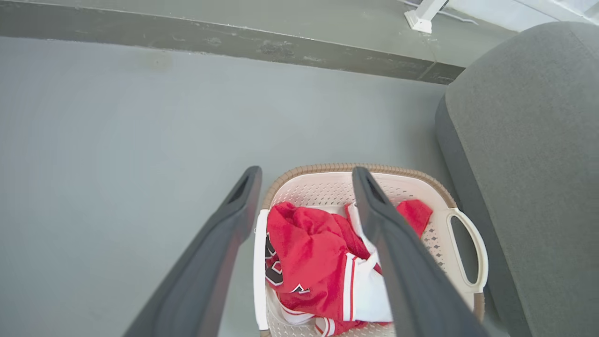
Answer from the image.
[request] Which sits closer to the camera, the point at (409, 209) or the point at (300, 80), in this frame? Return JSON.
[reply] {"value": "point at (409, 209)"}
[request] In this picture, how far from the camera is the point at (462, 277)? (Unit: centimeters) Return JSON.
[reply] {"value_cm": 30}
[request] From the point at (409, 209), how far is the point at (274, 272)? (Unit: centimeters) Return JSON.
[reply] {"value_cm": 23}
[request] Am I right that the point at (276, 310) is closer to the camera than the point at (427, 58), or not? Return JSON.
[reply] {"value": true}
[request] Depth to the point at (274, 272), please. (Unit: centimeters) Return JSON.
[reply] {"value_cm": 30}
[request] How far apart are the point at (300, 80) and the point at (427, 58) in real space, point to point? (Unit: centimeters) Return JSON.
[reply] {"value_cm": 35}
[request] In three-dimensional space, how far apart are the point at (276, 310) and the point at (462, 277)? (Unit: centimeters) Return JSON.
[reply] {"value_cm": 25}
